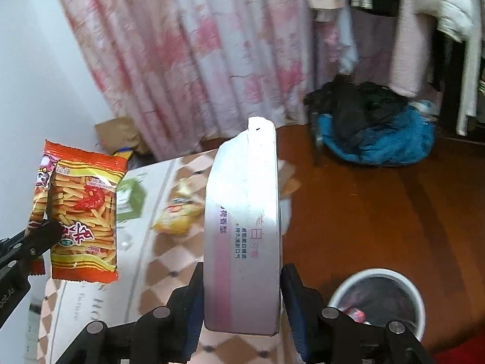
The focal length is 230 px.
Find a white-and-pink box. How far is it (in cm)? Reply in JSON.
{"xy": [243, 226], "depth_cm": 10.1}
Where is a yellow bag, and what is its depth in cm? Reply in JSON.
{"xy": [180, 211], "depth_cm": 40.5}
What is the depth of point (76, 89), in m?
0.891
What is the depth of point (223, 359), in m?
0.283
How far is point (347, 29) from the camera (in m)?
0.641
